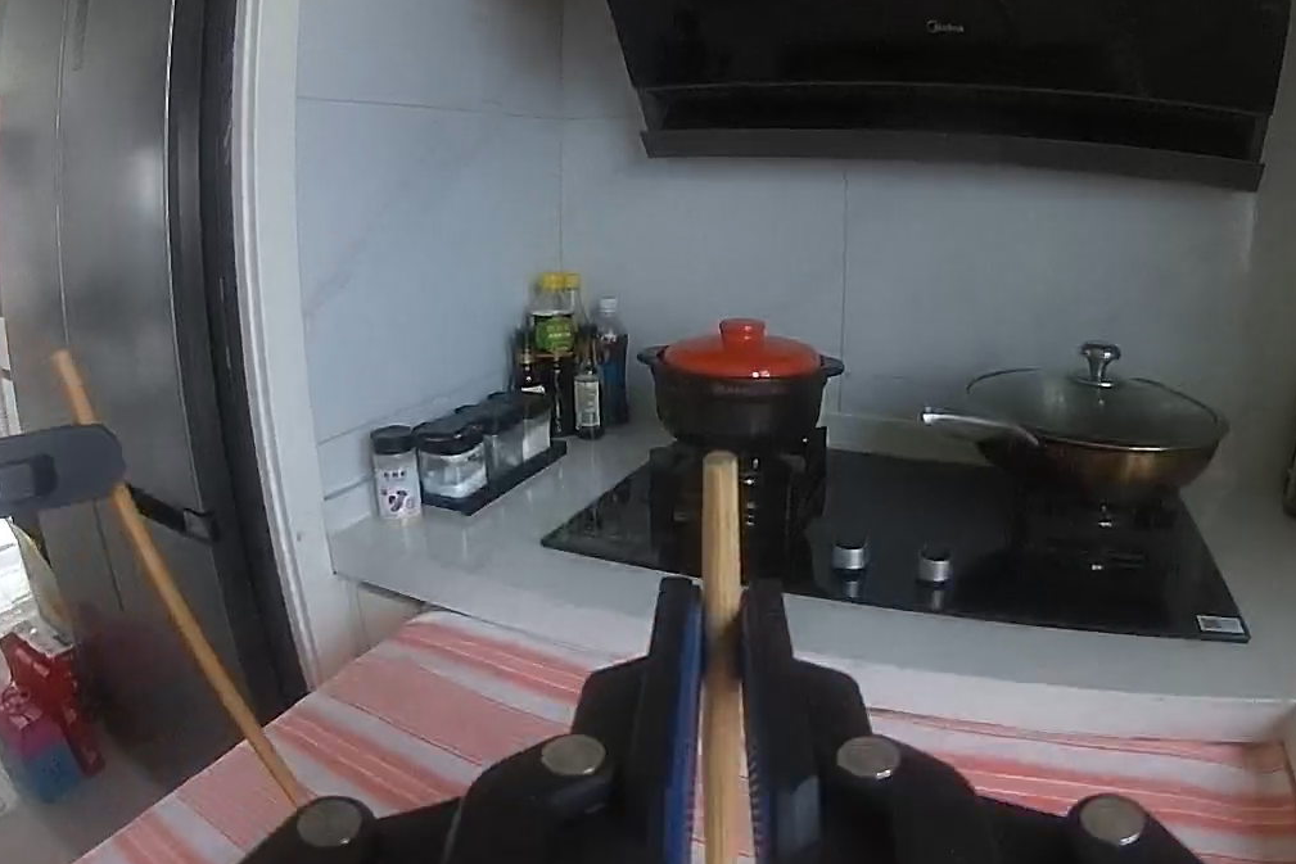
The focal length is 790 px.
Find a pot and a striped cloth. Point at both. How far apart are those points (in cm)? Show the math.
Pot: at (745, 390), depth ≈ 89.2 cm
Striped cloth: at (454, 692), depth ≈ 66.0 cm
Gap in the image plane ≈ 38.9 cm
Depth gap = 89.2 − 66.0 = 23.2 cm
Total distance = √(gap in the image plane² + depth gap²) = √(38.9² + 23.2²) = 45.3 cm
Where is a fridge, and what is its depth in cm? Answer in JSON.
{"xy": [89, 67], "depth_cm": 80.9}
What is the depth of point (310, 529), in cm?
82.2
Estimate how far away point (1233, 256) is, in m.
0.952
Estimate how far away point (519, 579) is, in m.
0.775
